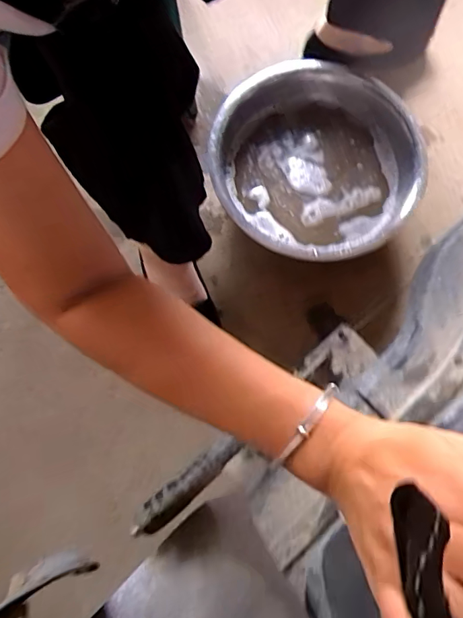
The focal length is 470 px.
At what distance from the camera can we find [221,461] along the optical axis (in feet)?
1.41

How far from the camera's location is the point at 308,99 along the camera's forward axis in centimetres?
82.4

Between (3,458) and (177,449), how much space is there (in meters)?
0.35

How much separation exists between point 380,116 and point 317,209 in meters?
0.18

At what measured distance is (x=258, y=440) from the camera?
0.29m

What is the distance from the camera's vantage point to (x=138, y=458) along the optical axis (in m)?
0.71

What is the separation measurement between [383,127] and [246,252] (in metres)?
0.32

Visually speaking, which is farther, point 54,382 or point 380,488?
point 54,382

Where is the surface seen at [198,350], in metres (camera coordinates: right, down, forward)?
(-0.022, 0.028, 0.317)

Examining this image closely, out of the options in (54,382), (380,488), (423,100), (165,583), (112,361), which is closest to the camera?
(380,488)

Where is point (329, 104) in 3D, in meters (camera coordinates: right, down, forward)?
(0.169, -0.352, 0.811)

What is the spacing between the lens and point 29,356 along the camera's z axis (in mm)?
742

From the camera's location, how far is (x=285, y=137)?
0.81 meters

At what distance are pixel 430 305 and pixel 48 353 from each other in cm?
56.6

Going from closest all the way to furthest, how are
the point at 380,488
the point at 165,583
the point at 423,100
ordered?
the point at 380,488
the point at 165,583
the point at 423,100

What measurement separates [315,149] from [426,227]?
23.3 cm

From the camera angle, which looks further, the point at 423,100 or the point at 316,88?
the point at 423,100

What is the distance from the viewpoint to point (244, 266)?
79.2 cm

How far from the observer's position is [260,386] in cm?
30.6

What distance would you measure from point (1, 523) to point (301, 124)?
854 millimetres

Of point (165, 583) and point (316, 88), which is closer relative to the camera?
point (165, 583)

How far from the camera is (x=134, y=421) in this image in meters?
0.74

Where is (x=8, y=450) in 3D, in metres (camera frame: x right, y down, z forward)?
(-0.402, 0.255, 0.847)
